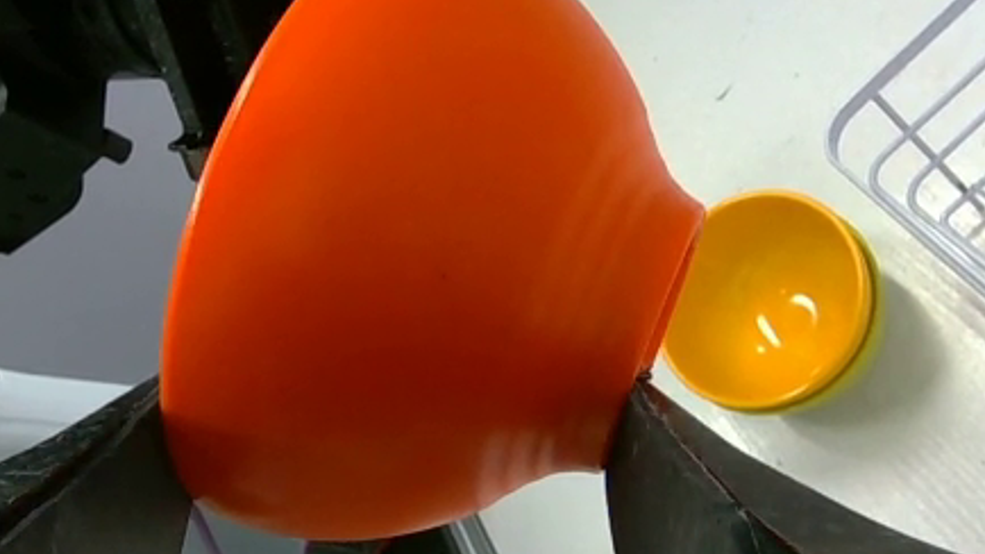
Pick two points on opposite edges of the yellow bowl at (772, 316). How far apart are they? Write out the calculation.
Real size ≈ 11.0 cm
Opposite edges: (741, 410), (814, 200)
Apparent size = sqrt((814 - 741)^2 + (410 - 200)^2) = 222 px
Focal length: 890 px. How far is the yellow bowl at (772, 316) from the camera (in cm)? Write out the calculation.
Depth = focal length * real size / apparent size = 890 * 11.0 / 222 = 44.1 cm
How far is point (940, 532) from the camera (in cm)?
41.1
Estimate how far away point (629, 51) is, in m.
0.655
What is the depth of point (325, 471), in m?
0.122
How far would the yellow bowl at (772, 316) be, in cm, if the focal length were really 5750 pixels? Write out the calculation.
Depth = focal length * real size / apparent size = 5750 * 11.0 / 222 = 284.9 cm
